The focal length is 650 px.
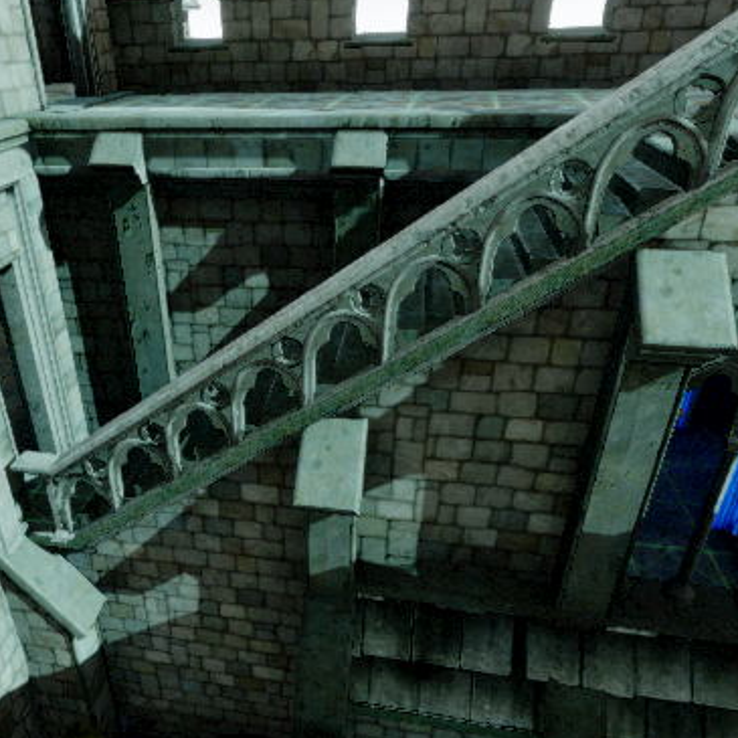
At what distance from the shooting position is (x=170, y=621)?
974 cm

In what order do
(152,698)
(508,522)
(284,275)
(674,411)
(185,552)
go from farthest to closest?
(152,698)
(284,275)
(185,552)
(508,522)
(674,411)

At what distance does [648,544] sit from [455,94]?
7959 mm

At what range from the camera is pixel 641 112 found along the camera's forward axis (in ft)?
20.0

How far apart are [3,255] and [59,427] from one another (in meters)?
3.18

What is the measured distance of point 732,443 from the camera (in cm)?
760

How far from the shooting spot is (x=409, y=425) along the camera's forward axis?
7.80 metres

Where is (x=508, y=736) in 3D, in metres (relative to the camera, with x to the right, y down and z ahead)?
(1.70, 4.66, 8.38)

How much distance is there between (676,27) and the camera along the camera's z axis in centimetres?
1126

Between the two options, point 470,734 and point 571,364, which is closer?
point 571,364

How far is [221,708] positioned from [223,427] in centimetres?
585

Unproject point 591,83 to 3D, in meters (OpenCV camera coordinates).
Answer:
(3.57, -4.72, 11.66)

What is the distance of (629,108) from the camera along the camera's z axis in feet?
19.5

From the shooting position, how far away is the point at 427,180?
8.72 m

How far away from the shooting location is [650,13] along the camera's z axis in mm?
11165

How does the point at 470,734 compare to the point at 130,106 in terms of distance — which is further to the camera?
the point at 130,106

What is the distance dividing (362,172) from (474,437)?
354 cm

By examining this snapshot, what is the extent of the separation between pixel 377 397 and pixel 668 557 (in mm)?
6102

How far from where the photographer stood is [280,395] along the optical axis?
8.24m

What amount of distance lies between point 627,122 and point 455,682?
662 cm

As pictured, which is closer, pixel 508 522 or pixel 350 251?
pixel 508 522

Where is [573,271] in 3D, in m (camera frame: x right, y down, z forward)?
(1.89, -0.92, 6.63)

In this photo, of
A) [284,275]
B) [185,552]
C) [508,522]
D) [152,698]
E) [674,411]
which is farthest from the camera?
[152,698]
